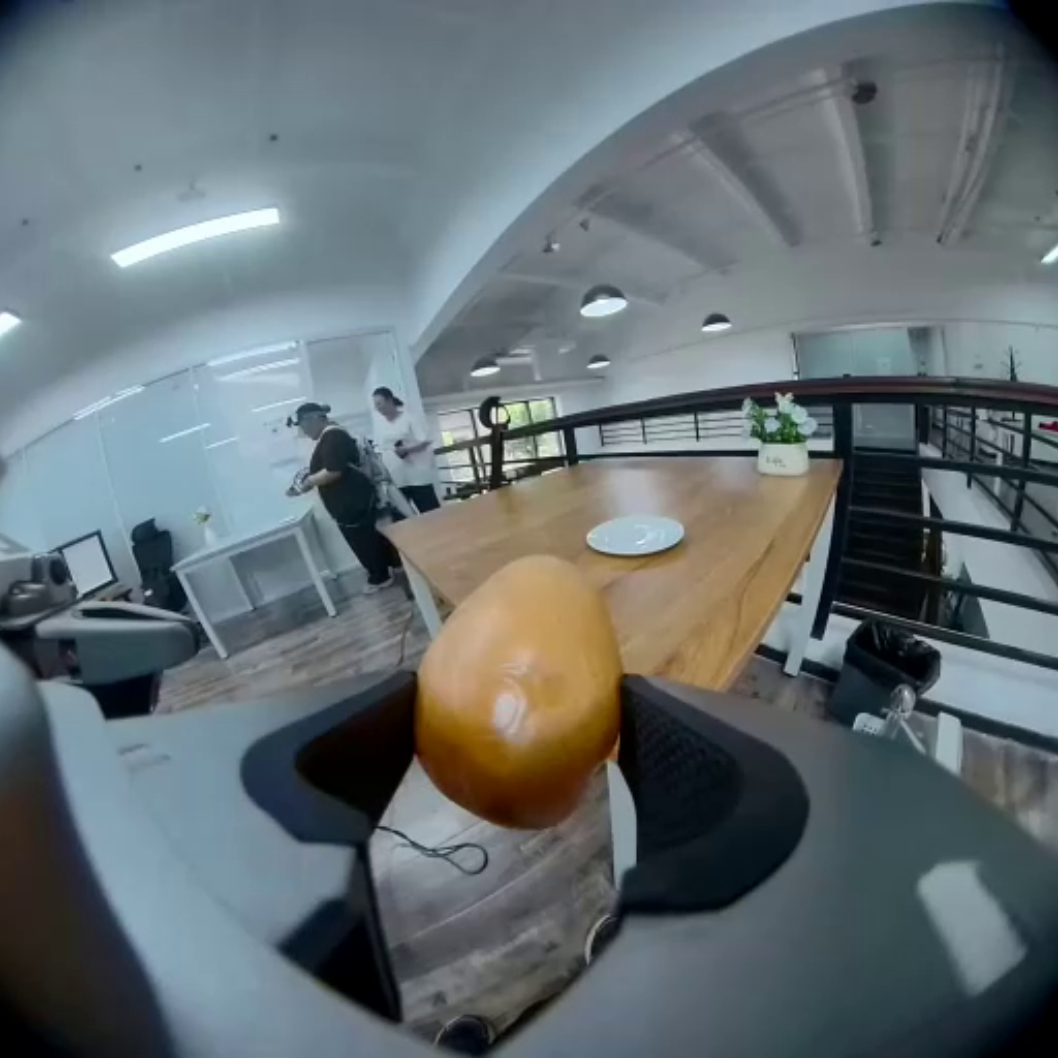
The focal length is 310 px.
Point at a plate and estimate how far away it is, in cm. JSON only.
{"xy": [635, 538], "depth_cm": 48.0}
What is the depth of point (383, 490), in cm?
237.1
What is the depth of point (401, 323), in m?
3.01
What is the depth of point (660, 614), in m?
0.30
